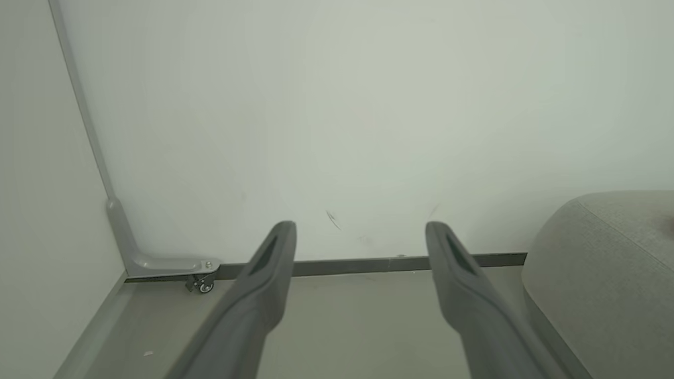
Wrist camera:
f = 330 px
Q: I want to know how far the point at column 599, row 152 is from the camera. (Unit: centimeters) Round it.
A: 78 cm
Q: The point at column 206, row 168: more than 60 cm from the lens or not? True or false?
A: True
Q: What's the range from the camera to the point at column 17, row 20 in centimeters? Round it.
A: 53 cm
Q: Please give distance of the point at column 17, row 20 from the point at column 410, row 64. (Unit: centimeters) Round it.
A: 67 cm
Q: Who is nearer to the camera, the point at column 410, row 64 or the point at column 660, row 309?
A: The point at column 660, row 309
Q: Which is farther from the spot the photo was taken from, the point at column 583, row 181 or the point at column 46, row 188?
A: The point at column 583, row 181
Q: How far is the point at column 46, row 188 away from the point at column 599, row 152 in centimeters? Round it.
A: 119 cm
